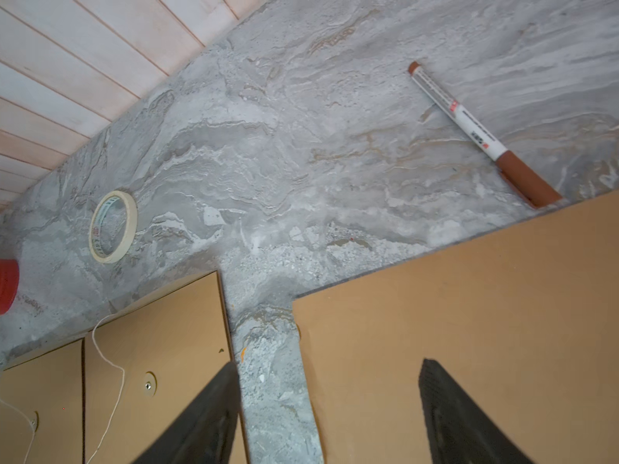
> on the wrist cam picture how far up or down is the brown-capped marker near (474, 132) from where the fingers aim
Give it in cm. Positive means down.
-6.2
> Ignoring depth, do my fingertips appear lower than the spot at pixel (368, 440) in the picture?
Nope
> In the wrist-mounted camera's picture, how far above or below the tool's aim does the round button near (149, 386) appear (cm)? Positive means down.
18.2
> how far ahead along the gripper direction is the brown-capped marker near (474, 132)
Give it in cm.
13.6
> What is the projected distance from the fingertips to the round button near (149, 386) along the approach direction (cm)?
11.8
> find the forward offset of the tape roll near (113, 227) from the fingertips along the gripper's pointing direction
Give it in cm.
26.5
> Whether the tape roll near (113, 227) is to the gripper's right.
Nope
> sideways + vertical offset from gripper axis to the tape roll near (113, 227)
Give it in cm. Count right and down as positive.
-31.4, 7.5
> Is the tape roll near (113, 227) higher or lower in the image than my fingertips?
Higher
